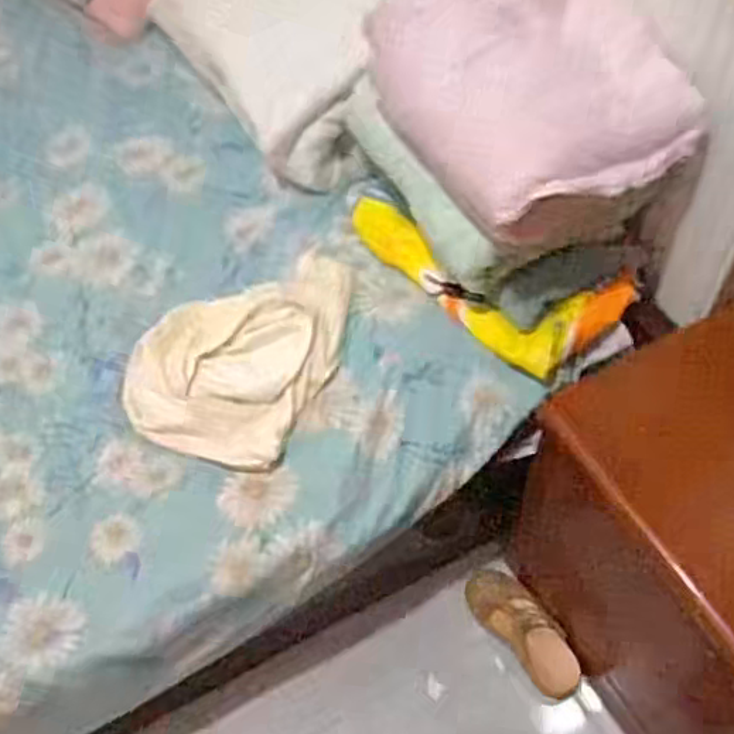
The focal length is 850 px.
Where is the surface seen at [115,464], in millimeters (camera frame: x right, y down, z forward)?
(-329, 129, 1126)

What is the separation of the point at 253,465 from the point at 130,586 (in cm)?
21.0

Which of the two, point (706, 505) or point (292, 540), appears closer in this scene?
point (292, 540)

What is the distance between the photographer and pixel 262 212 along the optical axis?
1.371 m

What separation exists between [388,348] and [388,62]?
1.175 feet

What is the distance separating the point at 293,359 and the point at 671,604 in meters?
0.688

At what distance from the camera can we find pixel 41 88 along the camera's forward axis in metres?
1.482

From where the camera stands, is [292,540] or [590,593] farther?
[590,593]

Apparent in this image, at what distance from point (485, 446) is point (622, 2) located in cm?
56.5

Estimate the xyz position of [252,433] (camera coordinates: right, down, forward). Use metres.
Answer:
(-0.150, 0.088, 1.123)

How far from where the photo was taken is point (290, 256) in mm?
1251

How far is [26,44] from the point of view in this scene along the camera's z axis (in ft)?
5.030

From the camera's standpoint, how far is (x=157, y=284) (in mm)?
1267

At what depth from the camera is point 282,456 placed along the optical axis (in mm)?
1114

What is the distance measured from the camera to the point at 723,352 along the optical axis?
1177 millimetres

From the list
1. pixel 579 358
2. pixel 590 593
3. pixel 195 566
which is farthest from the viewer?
pixel 590 593

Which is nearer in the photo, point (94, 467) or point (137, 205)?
point (94, 467)

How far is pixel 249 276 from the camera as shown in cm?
127.4

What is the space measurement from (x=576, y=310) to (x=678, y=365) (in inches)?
7.66

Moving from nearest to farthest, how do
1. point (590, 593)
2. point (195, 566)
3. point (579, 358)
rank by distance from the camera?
1. point (195, 566)
2. point (579, 358)
3. point (590, 593)

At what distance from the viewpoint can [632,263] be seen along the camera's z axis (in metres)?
1.155

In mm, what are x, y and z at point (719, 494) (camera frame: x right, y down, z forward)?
(515, 186, 1211)

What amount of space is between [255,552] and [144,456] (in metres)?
0.199
